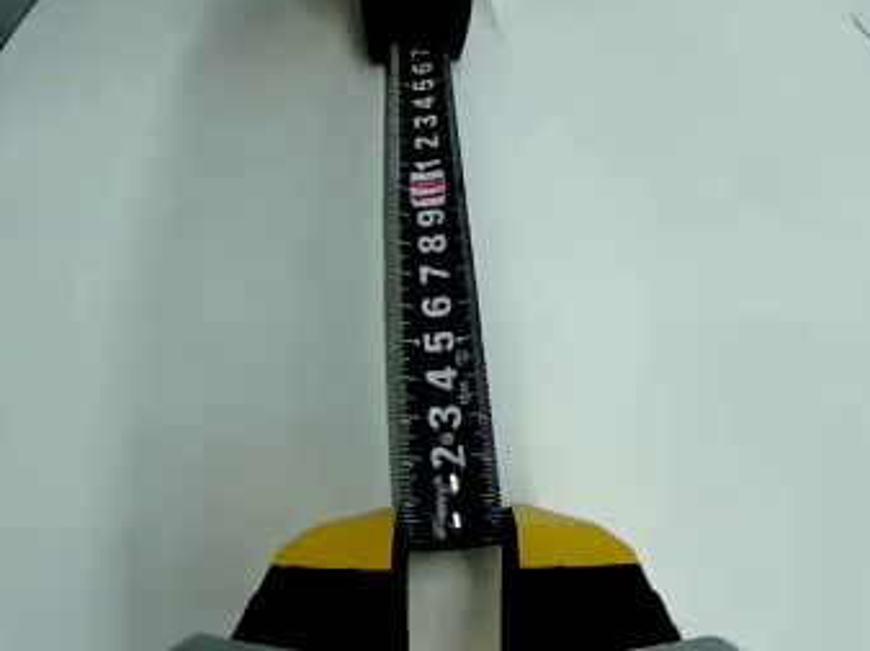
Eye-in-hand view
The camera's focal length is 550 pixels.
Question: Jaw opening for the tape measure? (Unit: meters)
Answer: Measured across, the tape measure comes to 0.022 m.

